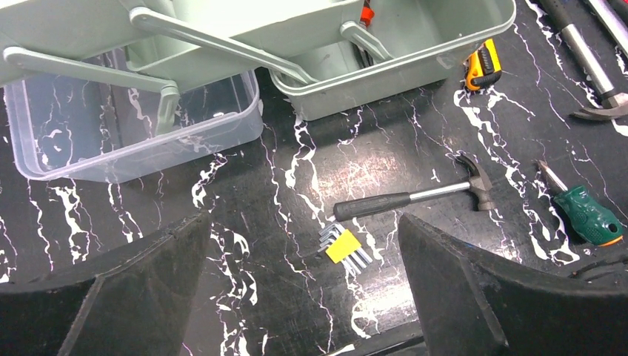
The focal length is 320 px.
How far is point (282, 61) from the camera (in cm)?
24.6
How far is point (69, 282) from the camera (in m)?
0.066
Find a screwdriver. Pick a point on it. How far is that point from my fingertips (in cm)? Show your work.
Where the fingertips would meet: at (303, 219), depth ≈ 14.9 cm
Screwdriver: at (596, 224), depth ≈ 30.4 cm
Forward = object depth - fingertip depth = 30.4 - 14.9 = 15.5 cm
Right of the fingertips ≈ 28.0 cm
Down from the fingertips ≈ 2.4 cm
Total distance = √(forward² + right² + down²) = √(15.5² + 28.0² + 2.4²) = 32.1 cm
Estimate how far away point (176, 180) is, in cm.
36.9
